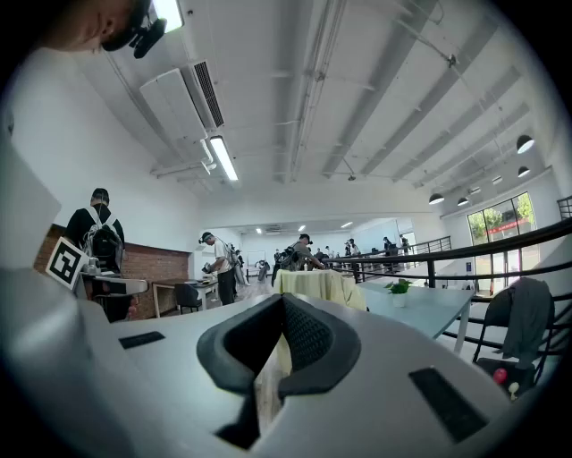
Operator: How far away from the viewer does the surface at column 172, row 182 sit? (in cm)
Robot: 262.1
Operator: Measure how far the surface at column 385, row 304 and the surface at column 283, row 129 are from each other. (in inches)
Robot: 116.7
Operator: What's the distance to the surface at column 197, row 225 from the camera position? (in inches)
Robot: 143.6
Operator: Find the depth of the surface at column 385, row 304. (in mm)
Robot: 728
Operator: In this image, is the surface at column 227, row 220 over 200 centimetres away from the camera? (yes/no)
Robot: yes
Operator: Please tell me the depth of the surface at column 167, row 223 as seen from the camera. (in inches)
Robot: 98.0
